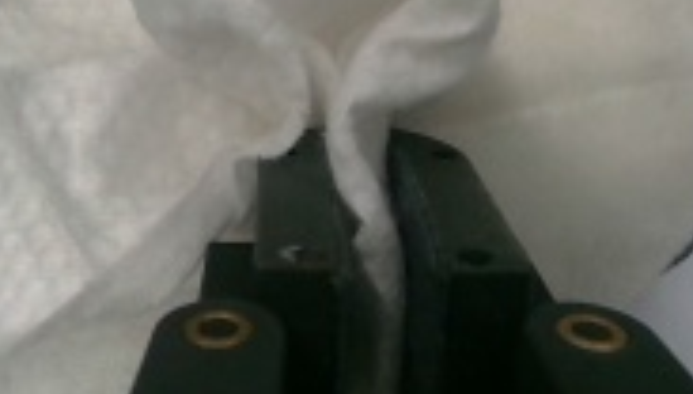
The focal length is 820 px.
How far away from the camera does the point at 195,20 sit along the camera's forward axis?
0.359 ft

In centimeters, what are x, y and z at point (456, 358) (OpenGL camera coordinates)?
(1.0, -1.5, -7.8)

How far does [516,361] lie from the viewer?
75 millimetres

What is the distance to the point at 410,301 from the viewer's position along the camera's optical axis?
8.9 centimetres

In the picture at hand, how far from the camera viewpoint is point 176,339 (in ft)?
0.233

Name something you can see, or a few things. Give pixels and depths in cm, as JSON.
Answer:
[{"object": "crumpled white wipe", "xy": [96, 138], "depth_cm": 11.1}]

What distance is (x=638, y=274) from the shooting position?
0.495 feet

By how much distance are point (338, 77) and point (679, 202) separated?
0.066m

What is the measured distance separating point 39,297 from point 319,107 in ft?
0.147

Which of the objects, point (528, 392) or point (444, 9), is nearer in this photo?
point (528, 392)

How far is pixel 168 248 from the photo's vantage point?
10.6cm

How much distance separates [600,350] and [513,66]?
0.060 m

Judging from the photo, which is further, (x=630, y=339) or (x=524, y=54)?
(x=524, y=54)

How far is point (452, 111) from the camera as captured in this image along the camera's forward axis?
0.399ft

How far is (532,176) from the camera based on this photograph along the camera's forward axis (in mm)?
127

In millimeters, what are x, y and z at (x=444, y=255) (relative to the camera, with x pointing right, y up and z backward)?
(9, -5, -79)

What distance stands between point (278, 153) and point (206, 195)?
0.012 meters
